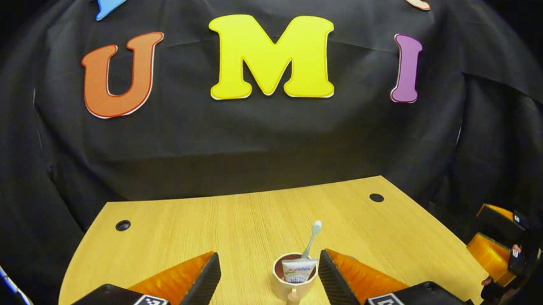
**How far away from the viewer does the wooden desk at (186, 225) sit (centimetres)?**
Estimated at 47 centimetres.

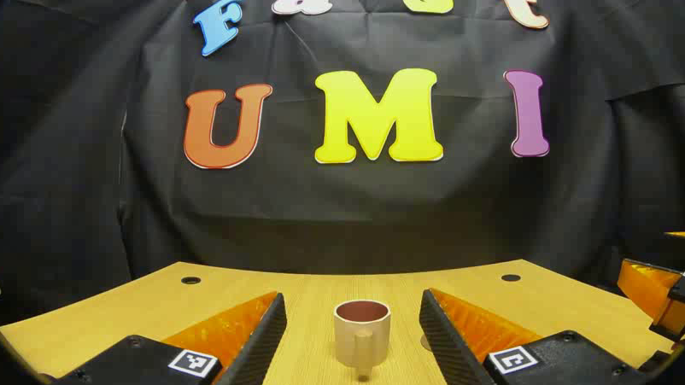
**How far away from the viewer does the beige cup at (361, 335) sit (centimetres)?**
Estimated at 26 centimetres.

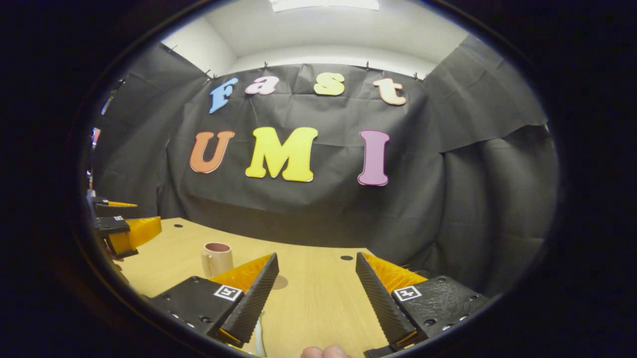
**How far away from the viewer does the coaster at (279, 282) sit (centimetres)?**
Estimated at 37 centimetres.

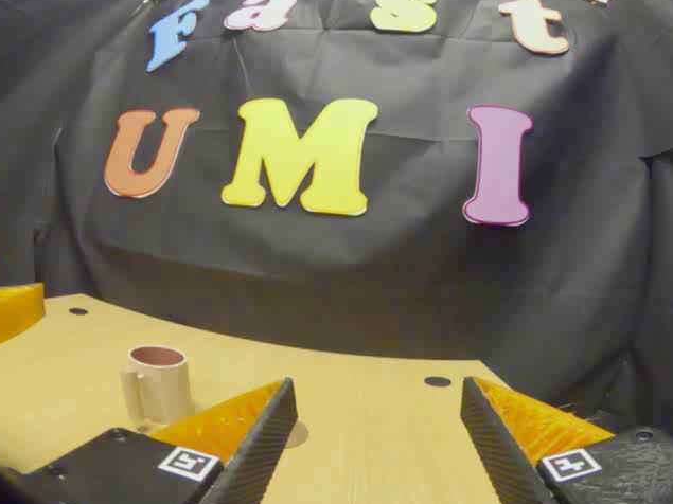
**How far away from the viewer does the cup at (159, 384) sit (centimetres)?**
Estimated at 34 centimetres.

